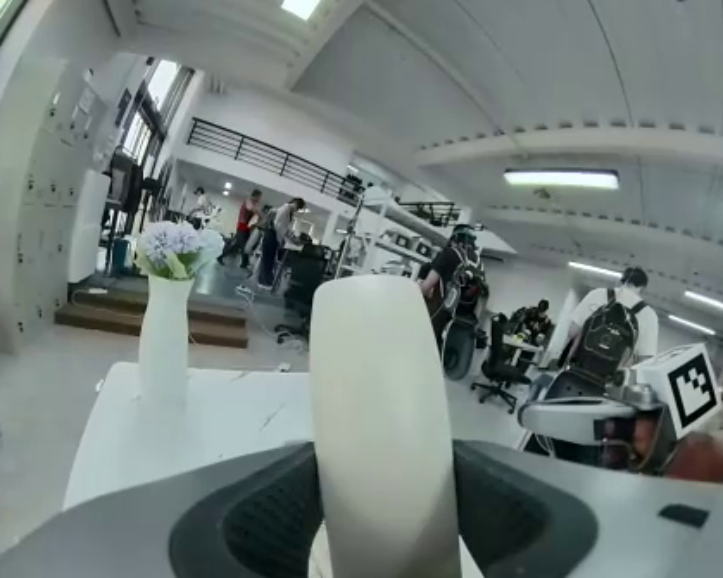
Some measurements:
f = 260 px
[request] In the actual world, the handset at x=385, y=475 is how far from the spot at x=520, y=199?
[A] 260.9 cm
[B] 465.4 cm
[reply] B
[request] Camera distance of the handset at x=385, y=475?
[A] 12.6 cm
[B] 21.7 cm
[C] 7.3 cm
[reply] C
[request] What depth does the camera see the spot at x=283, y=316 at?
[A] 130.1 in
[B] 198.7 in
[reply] A
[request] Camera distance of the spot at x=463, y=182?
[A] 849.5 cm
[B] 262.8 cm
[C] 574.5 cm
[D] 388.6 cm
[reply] D
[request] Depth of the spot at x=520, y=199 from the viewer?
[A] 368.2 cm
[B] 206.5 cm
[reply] A
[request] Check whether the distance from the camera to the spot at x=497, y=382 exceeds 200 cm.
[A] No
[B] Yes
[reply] B
